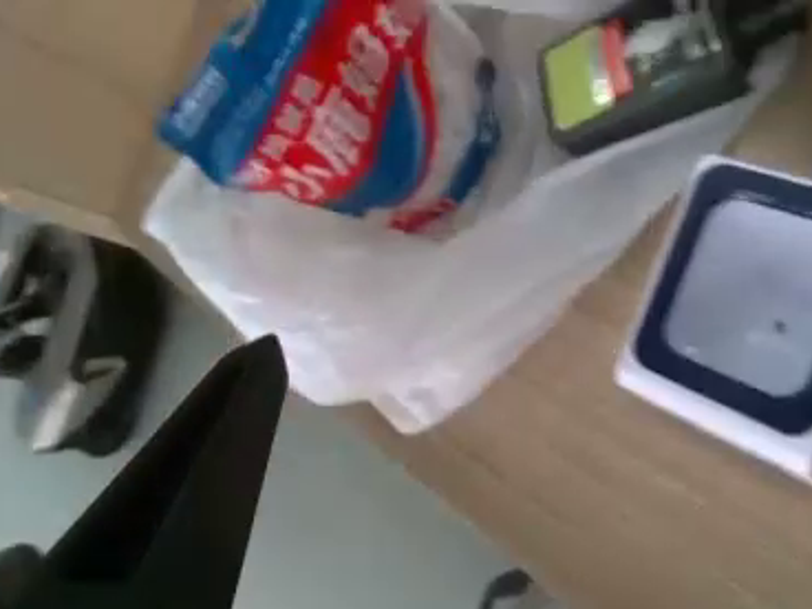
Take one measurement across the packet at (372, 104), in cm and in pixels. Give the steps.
Actual span ≈ 17.2 cm
Opposite edges: (203, 63), (500, 136)
Span in the image = √((500 - 203)² + (136 - 63)²) = 306 px
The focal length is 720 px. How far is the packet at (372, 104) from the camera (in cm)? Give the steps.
Distance = focal length × actual span / span in the image = 720 × 17.2 / 306 = 40.5 cm
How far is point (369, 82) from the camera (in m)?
0.38
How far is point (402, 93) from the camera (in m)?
0.40
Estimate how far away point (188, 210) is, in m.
0.38
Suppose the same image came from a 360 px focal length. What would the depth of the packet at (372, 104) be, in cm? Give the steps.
Distance = focal length × actual span / span in the image = 360 × 17.2 / 306 = 20.2 cm
